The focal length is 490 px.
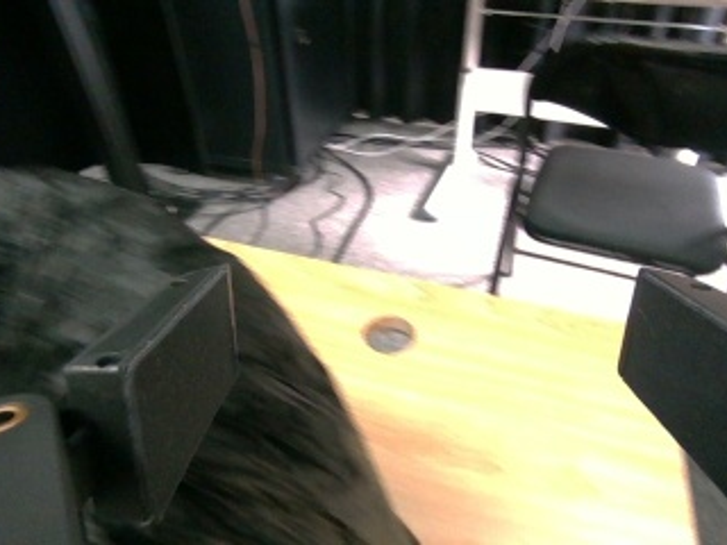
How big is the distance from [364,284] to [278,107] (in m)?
1.243

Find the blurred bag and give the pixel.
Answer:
[55,282]

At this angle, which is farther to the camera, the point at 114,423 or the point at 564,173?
the point at 564,173

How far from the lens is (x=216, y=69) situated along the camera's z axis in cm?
148.8

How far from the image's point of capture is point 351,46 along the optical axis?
2046 mm

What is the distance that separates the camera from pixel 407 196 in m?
1.780

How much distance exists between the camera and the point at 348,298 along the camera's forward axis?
514 millimetres

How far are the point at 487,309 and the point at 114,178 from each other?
1444mm

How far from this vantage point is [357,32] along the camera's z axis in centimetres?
204.5

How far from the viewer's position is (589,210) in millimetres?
910

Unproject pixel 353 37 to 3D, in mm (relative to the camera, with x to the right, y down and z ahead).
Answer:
(-41, -981, 2053)

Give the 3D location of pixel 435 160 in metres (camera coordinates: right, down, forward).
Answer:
(0.290, -0.453, 1.981)

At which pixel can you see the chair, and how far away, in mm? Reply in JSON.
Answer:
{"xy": [632, 205], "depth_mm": 918}

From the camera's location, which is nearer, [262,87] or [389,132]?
[262,87]

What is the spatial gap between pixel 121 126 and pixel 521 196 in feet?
3.979

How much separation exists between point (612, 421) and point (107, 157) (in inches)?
62.20

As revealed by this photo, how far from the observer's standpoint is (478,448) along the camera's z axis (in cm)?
37.8

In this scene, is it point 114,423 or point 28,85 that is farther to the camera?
point 28,85

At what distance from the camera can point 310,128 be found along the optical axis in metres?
1.803
